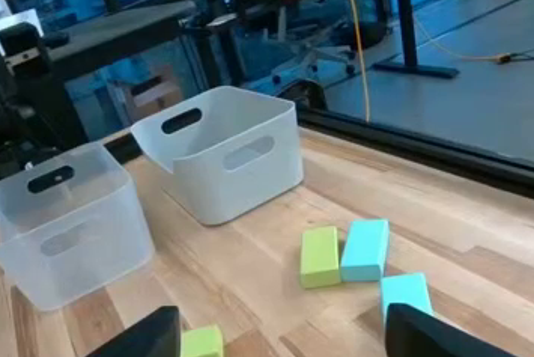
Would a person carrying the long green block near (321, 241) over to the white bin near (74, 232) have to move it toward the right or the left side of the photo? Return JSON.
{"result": "left"}
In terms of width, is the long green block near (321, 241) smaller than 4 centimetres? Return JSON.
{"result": true}
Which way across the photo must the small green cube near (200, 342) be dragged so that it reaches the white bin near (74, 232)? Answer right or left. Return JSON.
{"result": "left"}
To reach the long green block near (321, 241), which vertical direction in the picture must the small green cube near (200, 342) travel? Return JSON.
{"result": "up"}
